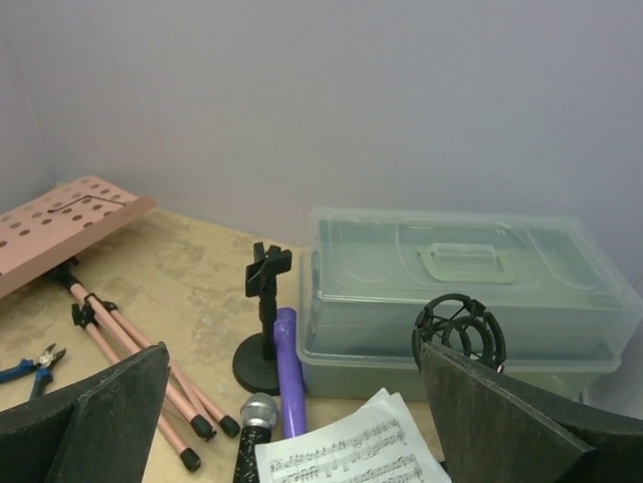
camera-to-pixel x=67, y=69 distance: 82.7 cm
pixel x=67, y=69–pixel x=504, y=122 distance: 79.8 cm
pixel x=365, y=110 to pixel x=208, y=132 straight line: 30.3 cm
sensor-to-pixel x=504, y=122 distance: 62.7 cm
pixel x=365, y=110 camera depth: 68.3 cm
